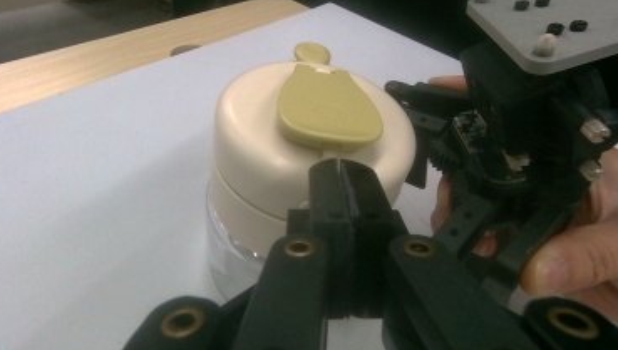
Find the rounded cream lid. Give the pixel, then the depth in inches. (258, 146), 3.9 in
depth from camera for pixel (409, 305) Approx. 2.5 in
